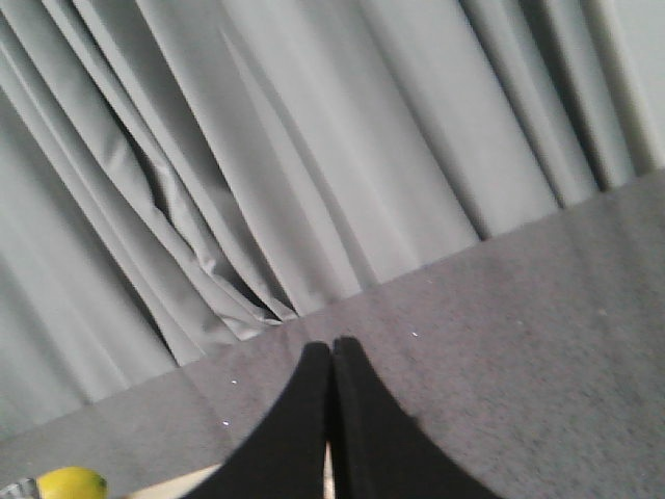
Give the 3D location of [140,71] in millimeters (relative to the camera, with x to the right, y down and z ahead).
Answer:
(-261, -223, 683)

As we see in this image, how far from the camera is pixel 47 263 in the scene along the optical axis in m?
0.804

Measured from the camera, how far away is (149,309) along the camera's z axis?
815mm

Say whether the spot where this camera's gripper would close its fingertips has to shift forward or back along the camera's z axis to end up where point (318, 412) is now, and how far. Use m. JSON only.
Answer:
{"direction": "back", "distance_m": 0.035}

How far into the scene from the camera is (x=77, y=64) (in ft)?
2.322

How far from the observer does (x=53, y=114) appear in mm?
711

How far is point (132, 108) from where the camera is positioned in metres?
0.709

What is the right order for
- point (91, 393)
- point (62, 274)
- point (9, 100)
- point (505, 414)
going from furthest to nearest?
point (91, 393), point (62, 274), point (9, 100), point (505, 414)

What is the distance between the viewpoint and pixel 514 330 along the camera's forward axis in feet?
1.553

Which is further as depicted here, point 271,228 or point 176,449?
point 271,228

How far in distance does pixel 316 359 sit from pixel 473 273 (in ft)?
1.806

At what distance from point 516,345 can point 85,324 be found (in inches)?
27.12

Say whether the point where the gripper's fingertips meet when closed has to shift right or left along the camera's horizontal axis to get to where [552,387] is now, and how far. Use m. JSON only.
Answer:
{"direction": "right", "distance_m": 0.160}

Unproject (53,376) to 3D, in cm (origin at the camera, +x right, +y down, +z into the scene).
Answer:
(-49.1, 23.9, 89.0)

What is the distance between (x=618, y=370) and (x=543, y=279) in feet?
0.577

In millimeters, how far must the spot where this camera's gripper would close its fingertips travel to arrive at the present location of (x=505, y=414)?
308

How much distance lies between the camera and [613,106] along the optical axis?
0.637m

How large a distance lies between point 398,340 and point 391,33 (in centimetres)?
38.2

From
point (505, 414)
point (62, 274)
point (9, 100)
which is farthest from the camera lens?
point (62, 274)

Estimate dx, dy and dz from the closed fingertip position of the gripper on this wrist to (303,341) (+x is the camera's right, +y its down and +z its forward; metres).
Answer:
(-0.045, 0.107, 0.569)

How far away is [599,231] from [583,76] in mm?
193

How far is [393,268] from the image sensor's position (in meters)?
0.752

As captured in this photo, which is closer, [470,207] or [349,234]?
[470,207]

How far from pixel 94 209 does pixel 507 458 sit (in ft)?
2.165

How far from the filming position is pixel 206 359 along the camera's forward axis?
815 millimetres

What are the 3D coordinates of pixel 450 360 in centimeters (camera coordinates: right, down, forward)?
(10.7, 11.4, 48.0)

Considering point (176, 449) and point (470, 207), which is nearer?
point (176, 449)
